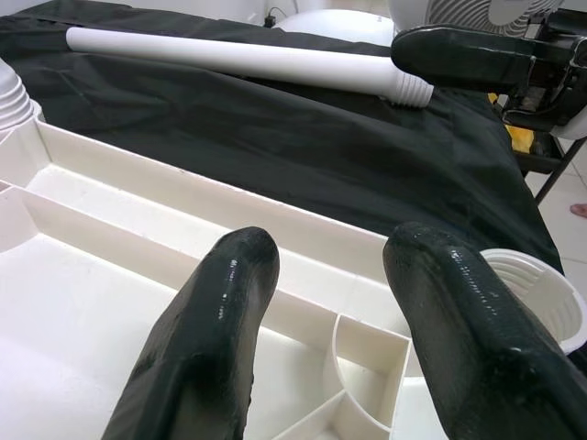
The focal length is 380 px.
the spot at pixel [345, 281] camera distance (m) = 0.20
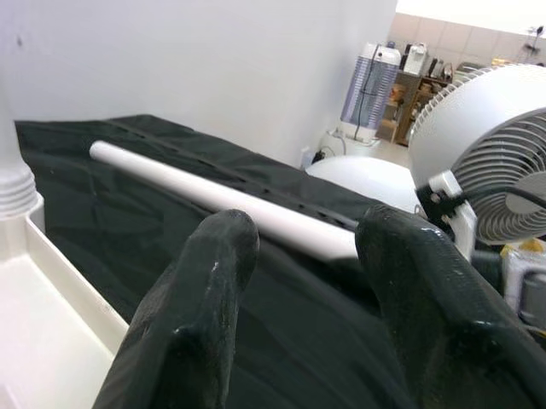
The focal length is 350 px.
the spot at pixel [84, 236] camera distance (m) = 0.29
